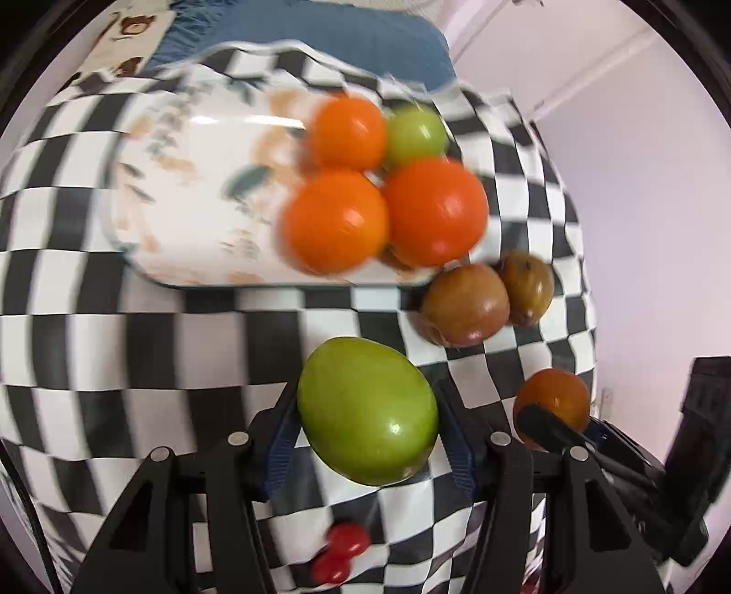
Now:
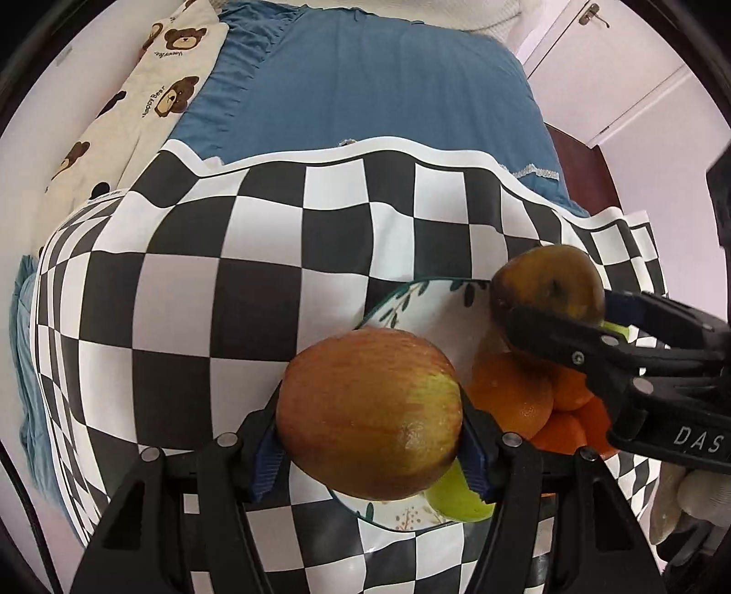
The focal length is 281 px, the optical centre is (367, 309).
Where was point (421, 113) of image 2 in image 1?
hidden
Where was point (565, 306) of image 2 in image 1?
moved
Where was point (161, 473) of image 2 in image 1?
on the gripper
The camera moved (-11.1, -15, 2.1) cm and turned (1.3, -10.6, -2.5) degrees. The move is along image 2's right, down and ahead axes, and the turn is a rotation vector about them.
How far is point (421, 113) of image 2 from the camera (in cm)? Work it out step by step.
Match in image 1: hidden, so can't triangulate
Depth ≈ 57.9 cm
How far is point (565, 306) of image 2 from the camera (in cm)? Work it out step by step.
Match in image 1: it moved, so can't triangulate
Depth ≈ 9.9 cm
